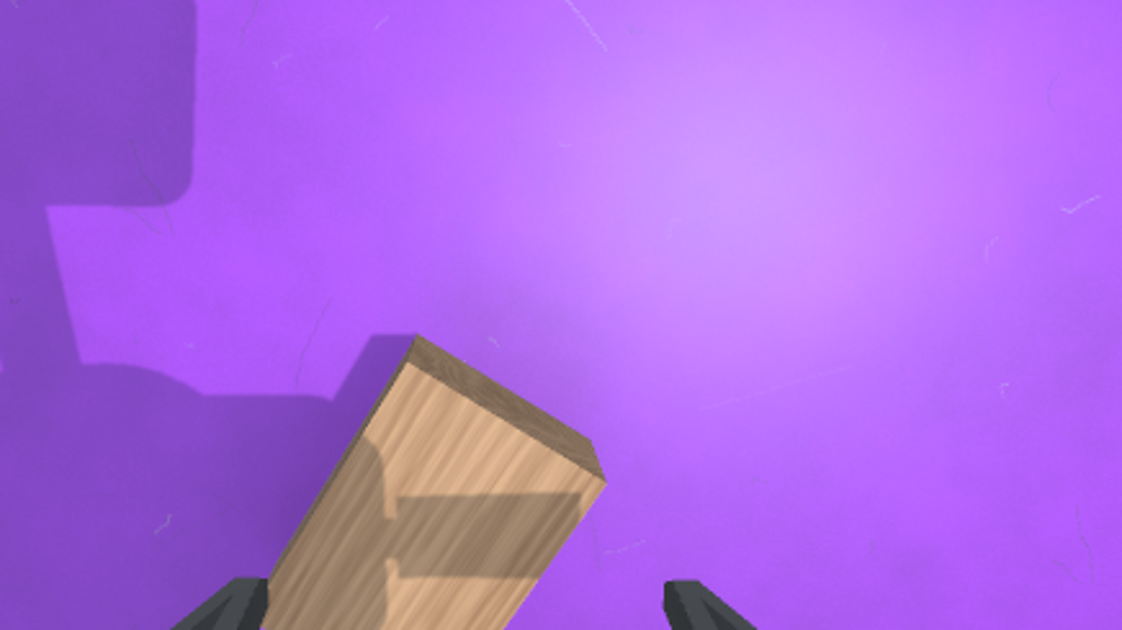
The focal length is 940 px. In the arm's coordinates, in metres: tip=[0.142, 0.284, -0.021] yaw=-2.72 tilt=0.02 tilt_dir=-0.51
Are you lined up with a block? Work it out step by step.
Block: pixel (431, 531)
Going straight down, the gripper lands at: (469, 492)
Offset right in the image ~ -0.009 m
Offset up in the image ~ -0.009 m
Image right, in the arm's axes = (cos(yaw), sin(yaw)) = (cos(-2.72), sin(-2.72)) = (-0.912, -0.409)
Image up, in the arm's axes = (-sin(yaw), cos(yaw)) = (0.409, -0.912)
Move = offset right * image right + offset up * image up = -0.009 * (-0.912, -0.409) + (-0.009) * (0.409, -0.912) = (0.005, 0.012) m
Target = tip + move = (0.142, 0.284) + (0.005, 0.012) = (0.147, 0.296) m
Length of the move = sqrt(0.005**2 + 0.012**2) = 0.013 m
Lined up (within 0.02 m)? 0.013 < 0.02, so yes
